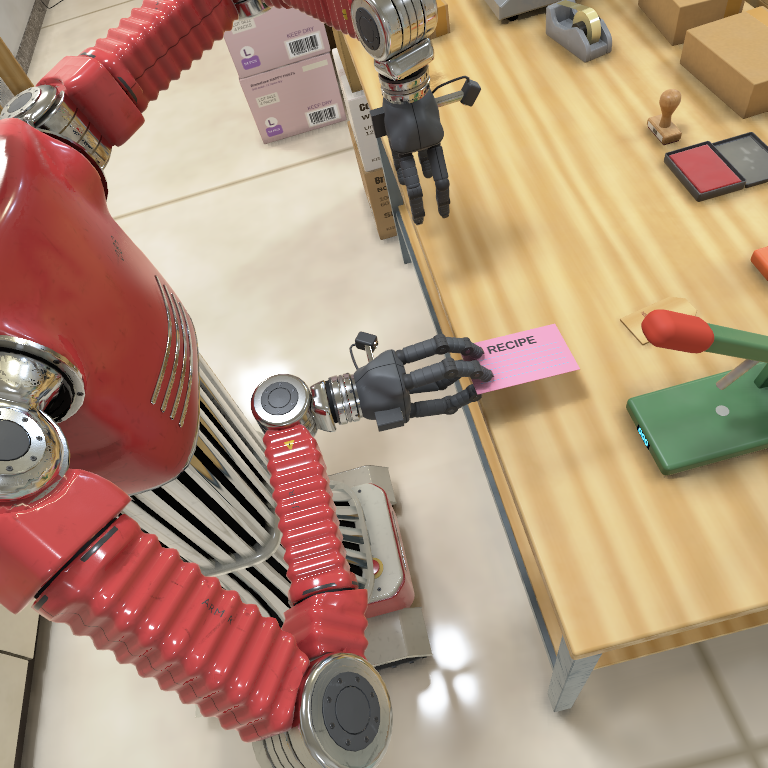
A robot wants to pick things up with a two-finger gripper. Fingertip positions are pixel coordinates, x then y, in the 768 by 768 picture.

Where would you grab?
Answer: [[652, 113], [682, 104]]

